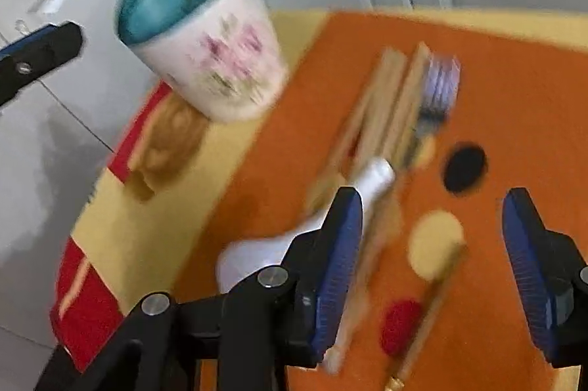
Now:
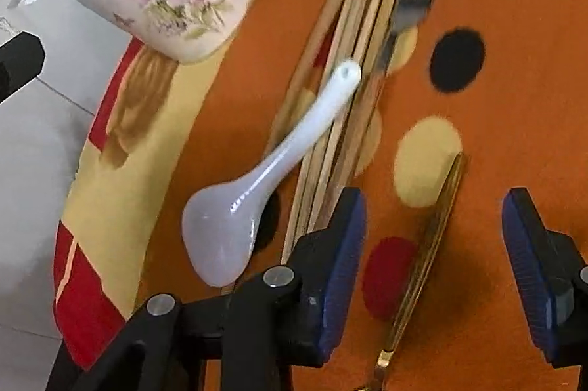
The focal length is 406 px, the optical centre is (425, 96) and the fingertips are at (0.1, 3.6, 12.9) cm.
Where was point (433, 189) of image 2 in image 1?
[440, 266]
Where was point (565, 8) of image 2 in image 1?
[553, 134]
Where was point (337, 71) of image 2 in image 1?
[368, 165]
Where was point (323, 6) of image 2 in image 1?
[354, 103]
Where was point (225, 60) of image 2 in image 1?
[260, 132]
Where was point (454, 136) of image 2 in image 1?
[458, 228]
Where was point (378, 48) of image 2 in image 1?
[402, 149]
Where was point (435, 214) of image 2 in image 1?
[439, 284]
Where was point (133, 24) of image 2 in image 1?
[184, 87]
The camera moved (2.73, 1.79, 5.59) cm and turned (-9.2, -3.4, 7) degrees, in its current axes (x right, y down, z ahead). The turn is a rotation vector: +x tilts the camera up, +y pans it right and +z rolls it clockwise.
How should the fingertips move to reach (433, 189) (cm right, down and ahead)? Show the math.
In image 1: (440, 266)
Lens distortion: small
Corrected for the turn = (440, 266) rotated by (9.2, 3.4, -7) degrees = (479, 190)
Parallax in x = 479 - 433 = 46 px
Pixels from centre = 479 - 425 = 54 px
Depth = (focal length · move right - pixels from centre · move ahead) / parallax = (406 · 2.73 - 54 · 5.59) / 46 = (1108.38 - 301.86) / 46 = 806.52 / 46 = 17.5 cm
Right of the camera = (x - centre x) · depth / focal length = (433 - 425) · 17.5 / 406 = 0.3 cm
Down from the camera = (y - centre y) · depth / focal length = (189 - 96) · 17.5 / 406 = 4.0 cm
From the fingertips = (right, down, depth) - fingertips = (0.3, 4.0, 17.5) - (0.1, 3.6, 12.9) = (0.2, 0.4, 4.6) cm
If I closed now, would that point be between the fingertips? no
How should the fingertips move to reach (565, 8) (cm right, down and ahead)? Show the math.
In image 1: (553, 134)
Lens distortion: too large to triangulate
Estimated depth ≈ 19.1 cm
Right of the camera ≈ 7.0 cm
Down from the camera ≈ -4.4 cm
From the fingertips = (right, down, depth) - fingertips = (7.0, -4.4, 19.1) - (0.1, 3.6, 12.9) = (6.9, -8.0, 6.2) cm
If I closed now, would that point be between the fingertips? no
